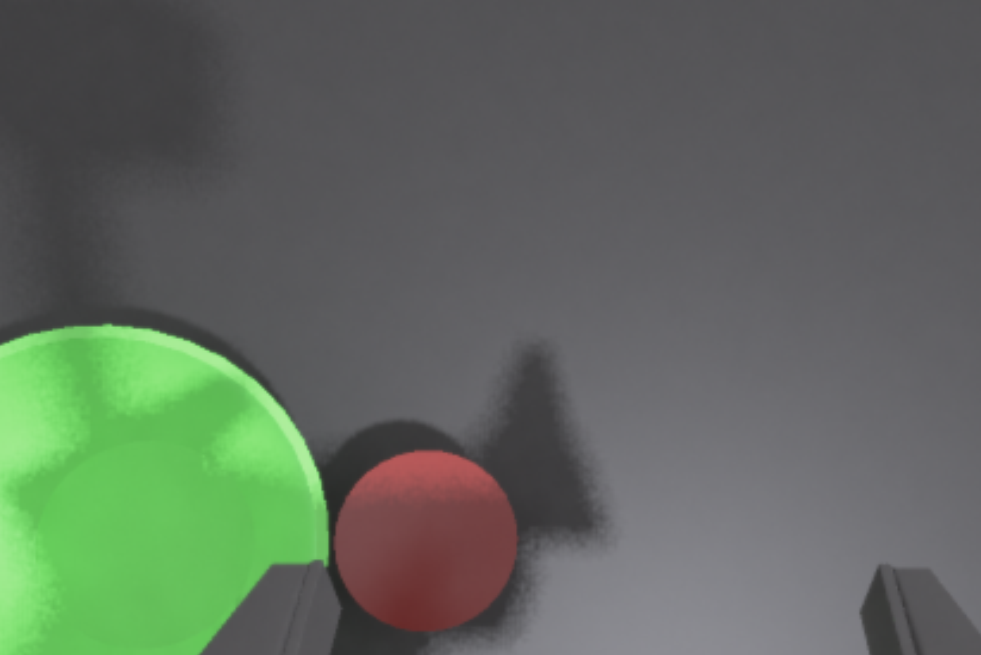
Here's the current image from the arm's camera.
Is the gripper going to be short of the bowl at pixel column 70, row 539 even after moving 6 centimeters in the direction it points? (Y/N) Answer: Y
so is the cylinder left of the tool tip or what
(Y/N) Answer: Y
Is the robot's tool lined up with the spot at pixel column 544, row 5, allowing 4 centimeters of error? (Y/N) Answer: Y
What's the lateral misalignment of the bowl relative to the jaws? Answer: 15.3 centimeters left
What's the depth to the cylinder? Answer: 23.0 centimeters
